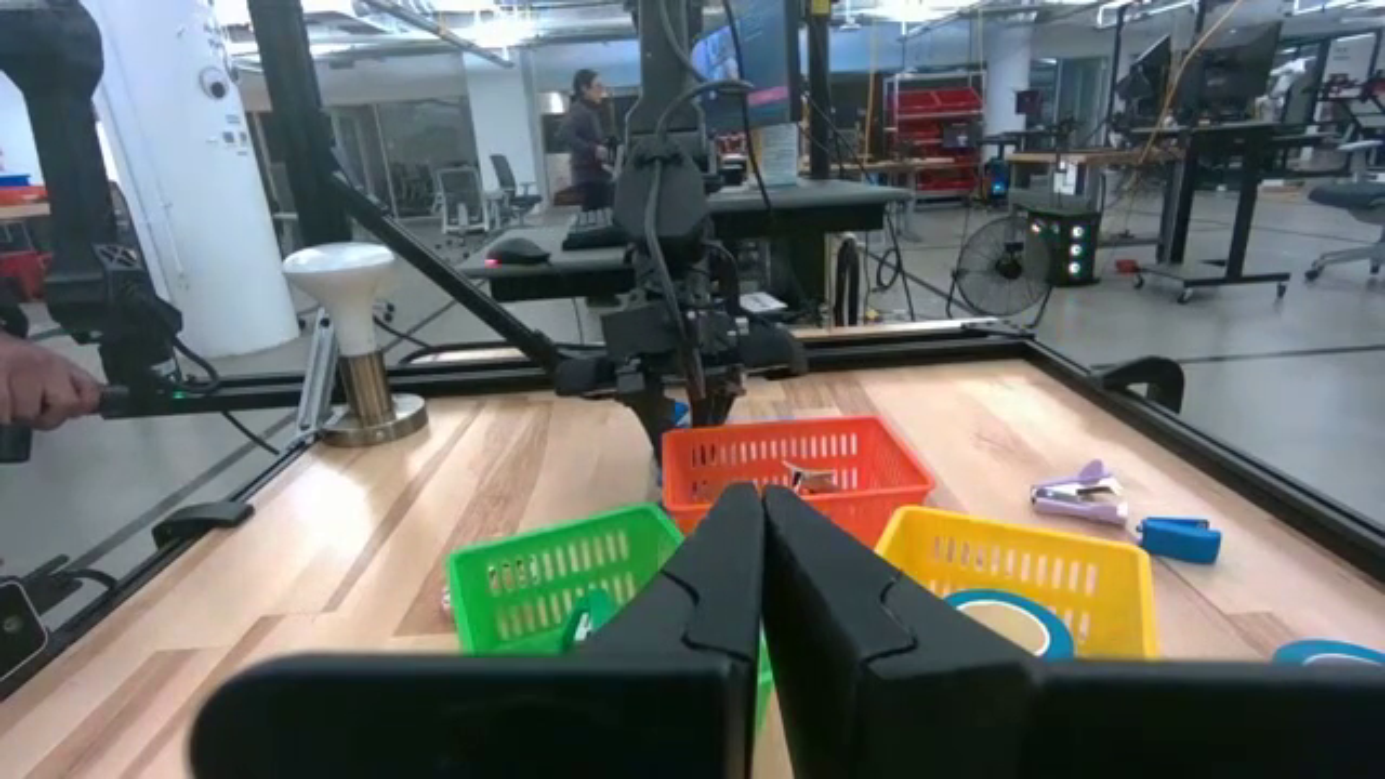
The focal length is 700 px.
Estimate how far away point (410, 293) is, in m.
3.128
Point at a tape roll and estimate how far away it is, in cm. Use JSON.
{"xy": [1007, 613], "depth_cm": 33.0}
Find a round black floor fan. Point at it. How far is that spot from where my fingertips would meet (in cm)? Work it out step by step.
Where the fingertips would meet: pixel (762, 513), depth ≈ 10.9 cm
Round black floor fan: pixel (1003, 284), depth ≈ 336.9 cm
Forward = object depth - fingertip depth = 336.9 - 10.9 = 326.0 cm
Right of the fingertips ≈ 147.8 cm
Down from the fingertips ≈ -54.4 cm
Distance = sqrt(forward^2 + right^2 + down^2) = sqrt(326.0^2 + 147.8^2 + (-54.4)^2) = 362.0 cm
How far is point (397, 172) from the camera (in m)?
3.995
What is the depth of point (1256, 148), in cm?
329.9
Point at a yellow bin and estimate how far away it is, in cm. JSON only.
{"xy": [1085, 574], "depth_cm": 32.8}
